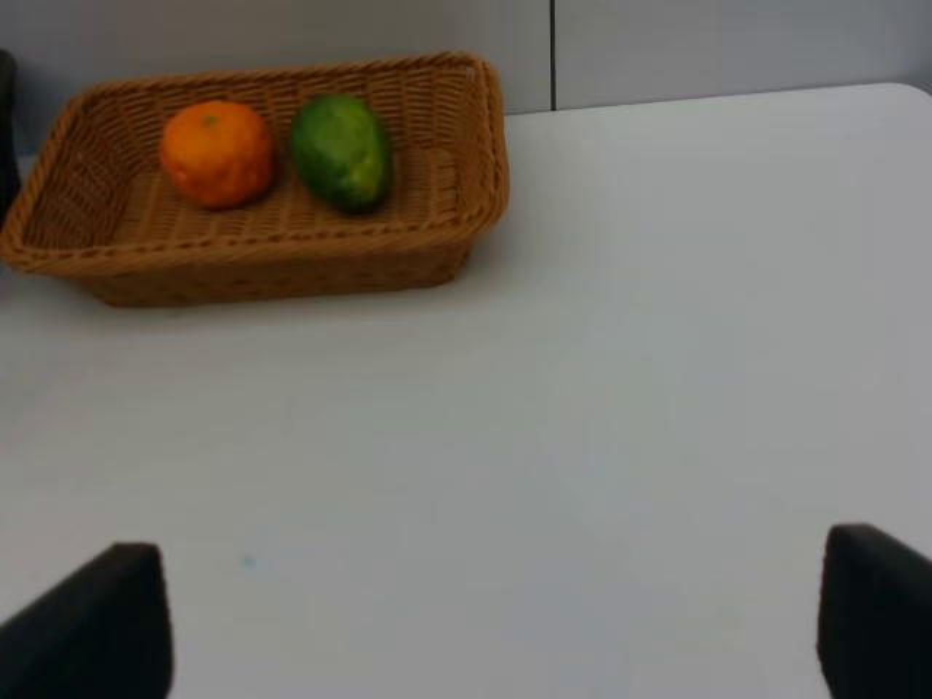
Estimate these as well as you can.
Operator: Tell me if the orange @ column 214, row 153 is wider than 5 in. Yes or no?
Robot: No.
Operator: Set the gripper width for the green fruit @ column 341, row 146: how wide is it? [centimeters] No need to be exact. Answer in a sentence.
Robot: Edge to edge, the green fruit @ column 341, row 146 spans 6 cm.
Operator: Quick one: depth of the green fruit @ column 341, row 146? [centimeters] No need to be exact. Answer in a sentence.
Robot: From the lens, the green fruit @ column 341, row 146 is about 56 cm away.
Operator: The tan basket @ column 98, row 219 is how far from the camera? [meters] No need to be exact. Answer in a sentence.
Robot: From the lens, the tan basket @ column 98, row 219 is about 0.58 m away.
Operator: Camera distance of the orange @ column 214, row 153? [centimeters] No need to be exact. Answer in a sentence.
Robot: In camera coordinates, the orange @ column 214, row 153 has a depth of 57 cm.
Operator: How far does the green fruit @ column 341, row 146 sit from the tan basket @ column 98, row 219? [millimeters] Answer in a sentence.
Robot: Between the tan basket @ column 98, row 219 and the green fruit @ column 341, row 146, the distance is 172 mm.
